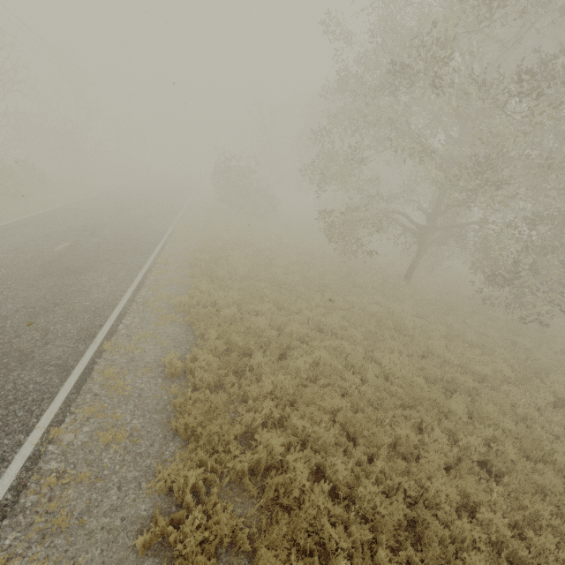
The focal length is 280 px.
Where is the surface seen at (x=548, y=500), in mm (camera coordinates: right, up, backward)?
(5211, -4278, -5531)

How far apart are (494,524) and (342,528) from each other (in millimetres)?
2775

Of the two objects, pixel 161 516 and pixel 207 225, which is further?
pixel 207 225

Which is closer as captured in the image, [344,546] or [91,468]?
[344,546]

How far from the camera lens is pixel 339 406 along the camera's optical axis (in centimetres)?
684

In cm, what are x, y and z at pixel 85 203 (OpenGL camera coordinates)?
(-1429, 572, -2045)

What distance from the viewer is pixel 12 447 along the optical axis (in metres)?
4.72

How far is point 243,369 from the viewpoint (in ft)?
24.4

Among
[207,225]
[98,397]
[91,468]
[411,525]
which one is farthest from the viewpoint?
[207,225]

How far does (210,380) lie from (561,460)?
27.5 ft

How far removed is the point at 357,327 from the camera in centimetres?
1125

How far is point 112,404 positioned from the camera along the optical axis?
19.7ft

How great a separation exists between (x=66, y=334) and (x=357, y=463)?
7.85 meters

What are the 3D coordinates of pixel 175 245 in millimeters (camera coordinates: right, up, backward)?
(-6194, 2116, -16312)

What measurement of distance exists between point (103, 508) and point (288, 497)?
2980 millimetres

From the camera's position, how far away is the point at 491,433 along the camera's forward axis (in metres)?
7.02

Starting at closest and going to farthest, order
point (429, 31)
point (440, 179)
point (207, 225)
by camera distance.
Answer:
point (429, 31) < point (440, 179) < point (207, 225)

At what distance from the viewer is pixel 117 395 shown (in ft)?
20.6

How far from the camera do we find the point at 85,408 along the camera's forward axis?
5711 mm

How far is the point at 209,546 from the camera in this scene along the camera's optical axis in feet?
13.0

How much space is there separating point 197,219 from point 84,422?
1809 cm

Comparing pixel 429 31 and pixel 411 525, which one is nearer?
pixel 411 525
